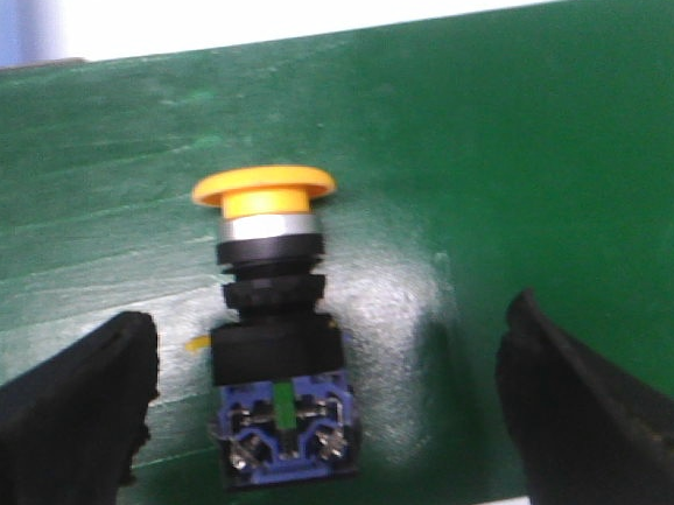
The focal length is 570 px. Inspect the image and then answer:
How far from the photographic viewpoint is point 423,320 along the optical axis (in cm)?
17.8

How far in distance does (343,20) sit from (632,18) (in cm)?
11.9

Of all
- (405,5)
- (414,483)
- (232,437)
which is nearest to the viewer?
(232,437)

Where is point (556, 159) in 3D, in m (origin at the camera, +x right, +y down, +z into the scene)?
(0.072, -0.031, 0.187)

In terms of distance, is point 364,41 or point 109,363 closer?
point 109,363

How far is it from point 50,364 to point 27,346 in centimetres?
9.7

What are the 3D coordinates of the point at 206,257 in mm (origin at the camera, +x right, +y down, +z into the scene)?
(-40, 1, 177)

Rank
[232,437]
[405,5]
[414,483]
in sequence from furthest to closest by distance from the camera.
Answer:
[405,5]
[414,483]
[232,437]

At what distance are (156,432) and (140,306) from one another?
1.44 inches

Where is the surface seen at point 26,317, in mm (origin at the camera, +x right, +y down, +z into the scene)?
(-92, 19, 173)

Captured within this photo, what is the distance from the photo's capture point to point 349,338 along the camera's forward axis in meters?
0.176

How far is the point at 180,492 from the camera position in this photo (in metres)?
0.168

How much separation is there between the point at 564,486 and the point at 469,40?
0.147 meters

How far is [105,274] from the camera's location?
0.574 ft

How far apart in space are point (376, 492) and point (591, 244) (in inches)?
3.98

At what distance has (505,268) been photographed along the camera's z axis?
0.182 meters

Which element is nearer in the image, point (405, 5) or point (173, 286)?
point (173, 286)

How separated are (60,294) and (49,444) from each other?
106 millimetres

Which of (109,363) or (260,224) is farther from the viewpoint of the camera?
(260,224)

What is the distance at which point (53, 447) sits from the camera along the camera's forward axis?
0.079 meters

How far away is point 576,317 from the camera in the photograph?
18.1 cm

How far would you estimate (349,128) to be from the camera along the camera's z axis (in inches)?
7.29

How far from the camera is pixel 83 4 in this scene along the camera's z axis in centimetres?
25.5
